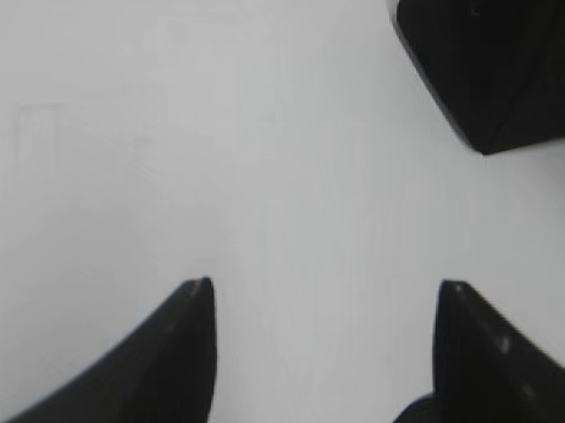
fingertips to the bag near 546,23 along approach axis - 0.222 metres
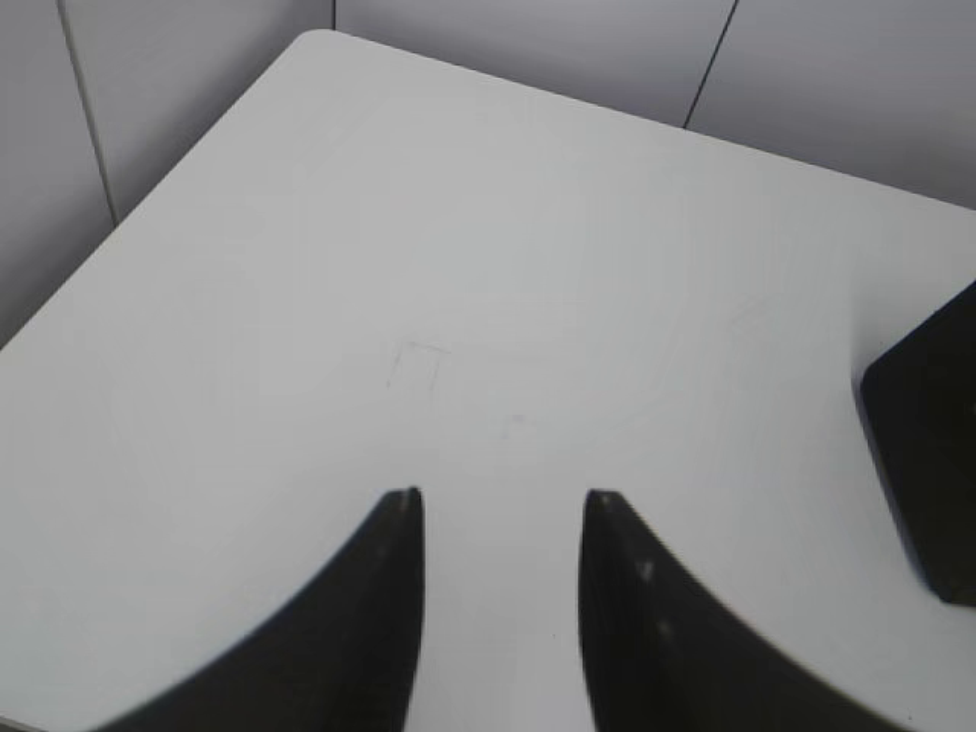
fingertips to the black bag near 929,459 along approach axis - 0.247 metres
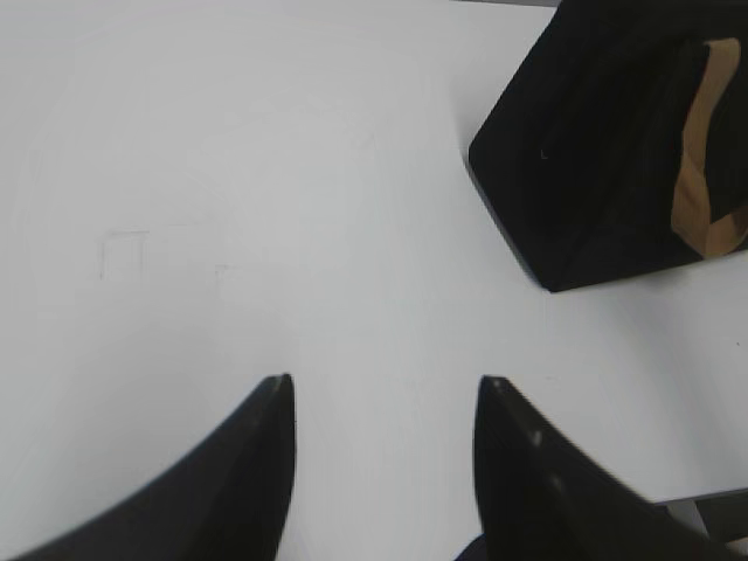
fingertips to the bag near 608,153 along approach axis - 0.217 metres
